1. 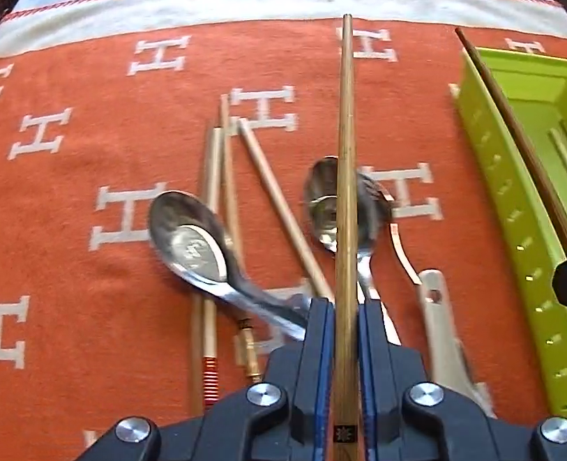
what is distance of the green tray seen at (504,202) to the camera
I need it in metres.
0.249 meters.
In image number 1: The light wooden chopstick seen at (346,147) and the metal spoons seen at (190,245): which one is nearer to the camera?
The light wooden chopstick.
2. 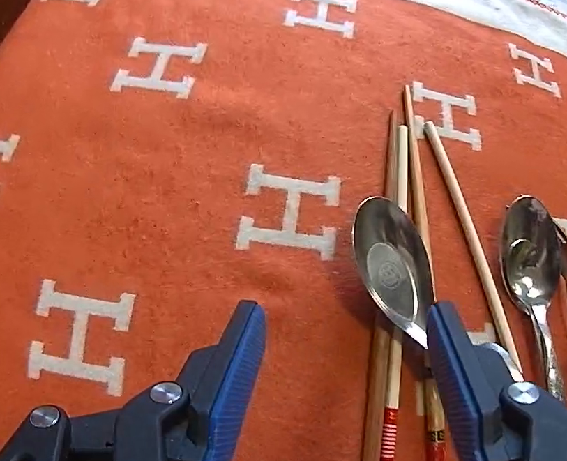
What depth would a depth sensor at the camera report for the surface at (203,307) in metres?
0.184 meters.
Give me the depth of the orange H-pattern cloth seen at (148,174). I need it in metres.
0.203 meters.
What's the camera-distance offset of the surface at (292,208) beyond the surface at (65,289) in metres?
0.031 meters.
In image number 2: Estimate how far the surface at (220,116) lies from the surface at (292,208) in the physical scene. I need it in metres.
0.064 meters.
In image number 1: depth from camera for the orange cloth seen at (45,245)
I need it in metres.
0.247 meters.
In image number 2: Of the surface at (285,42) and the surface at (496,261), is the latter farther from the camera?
No.
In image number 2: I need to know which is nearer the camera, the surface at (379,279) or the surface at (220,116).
The surface at (379,279).
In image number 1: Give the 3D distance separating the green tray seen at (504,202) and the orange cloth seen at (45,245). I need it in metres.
0.297 meters.
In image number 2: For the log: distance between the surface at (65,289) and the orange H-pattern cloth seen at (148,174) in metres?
0.069 meters.
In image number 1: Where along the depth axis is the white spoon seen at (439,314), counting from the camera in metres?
0.205 meters.
